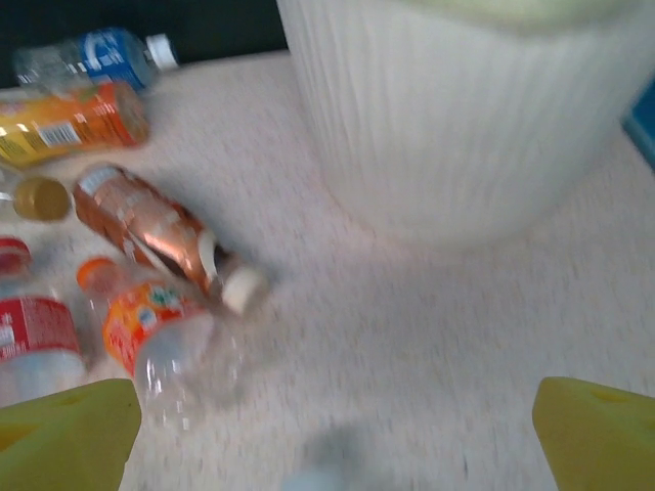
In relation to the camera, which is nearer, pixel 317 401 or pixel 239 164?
pixel 317 401

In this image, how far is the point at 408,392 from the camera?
25.2 centimetres

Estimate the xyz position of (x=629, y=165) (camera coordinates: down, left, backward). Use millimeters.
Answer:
(-71, -254, -334)

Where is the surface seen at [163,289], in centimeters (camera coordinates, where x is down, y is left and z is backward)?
(2.6, 10.5, -25.4)

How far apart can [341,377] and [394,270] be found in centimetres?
8.9

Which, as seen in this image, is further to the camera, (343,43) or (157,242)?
(157,242)

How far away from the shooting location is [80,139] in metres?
0.378

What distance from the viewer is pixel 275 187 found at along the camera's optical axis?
1.185 ft

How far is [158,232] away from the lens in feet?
0.922

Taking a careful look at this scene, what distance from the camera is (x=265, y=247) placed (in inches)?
12.83

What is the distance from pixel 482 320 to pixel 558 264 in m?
0.075

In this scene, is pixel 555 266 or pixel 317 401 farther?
pixel 555 266

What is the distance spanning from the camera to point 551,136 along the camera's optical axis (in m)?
0.202

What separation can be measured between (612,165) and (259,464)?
35.9 cm

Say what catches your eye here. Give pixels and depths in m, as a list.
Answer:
- copper-wrapped bottle [155,230]: 0.281 m

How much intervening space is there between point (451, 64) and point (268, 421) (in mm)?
224

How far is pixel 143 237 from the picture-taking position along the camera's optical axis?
0.924ft

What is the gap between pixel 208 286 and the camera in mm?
275
